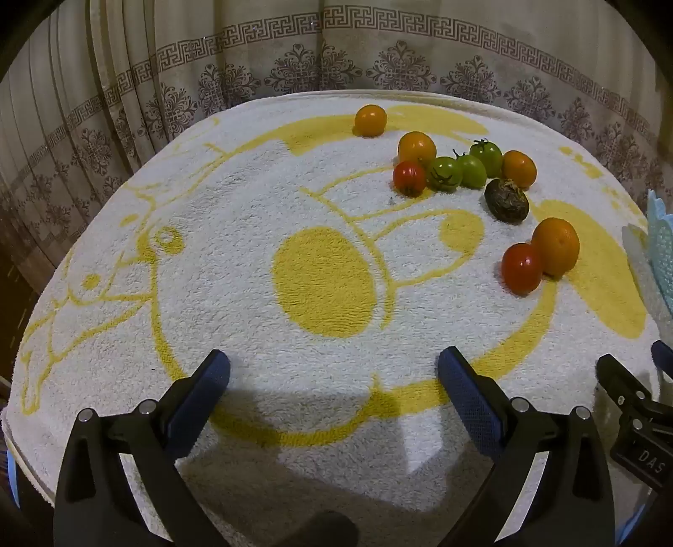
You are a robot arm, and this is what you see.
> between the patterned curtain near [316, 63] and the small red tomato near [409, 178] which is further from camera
The patterned curtain.
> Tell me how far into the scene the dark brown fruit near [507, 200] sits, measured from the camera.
15 centimeters.
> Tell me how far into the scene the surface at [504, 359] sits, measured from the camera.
10 centimeters.
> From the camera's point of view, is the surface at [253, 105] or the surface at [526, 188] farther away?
The surface at [253, 105].
